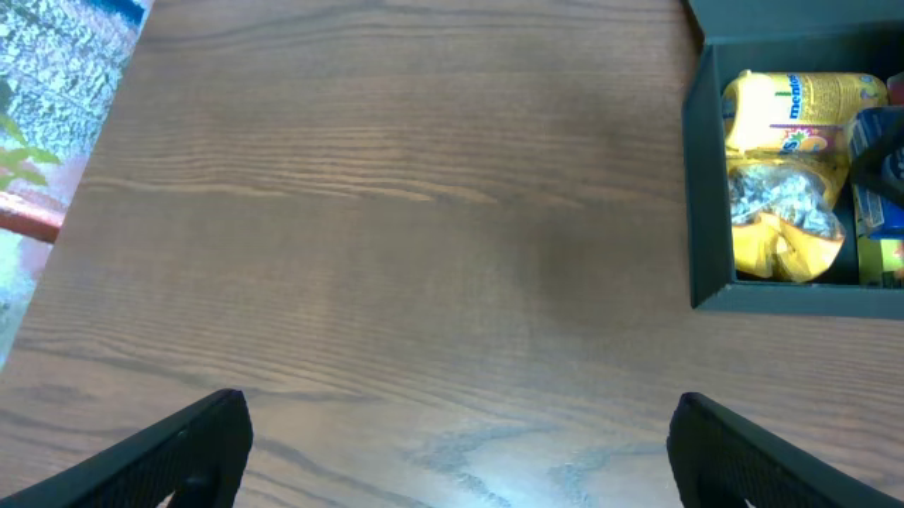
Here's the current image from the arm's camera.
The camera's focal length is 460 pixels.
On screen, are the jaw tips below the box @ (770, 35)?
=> yes
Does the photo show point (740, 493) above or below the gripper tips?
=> below
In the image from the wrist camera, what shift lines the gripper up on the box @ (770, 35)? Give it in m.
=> right: 0.220 metres / up: 0.070 metres
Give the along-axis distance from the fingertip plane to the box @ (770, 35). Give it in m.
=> approx. 0.282 metres
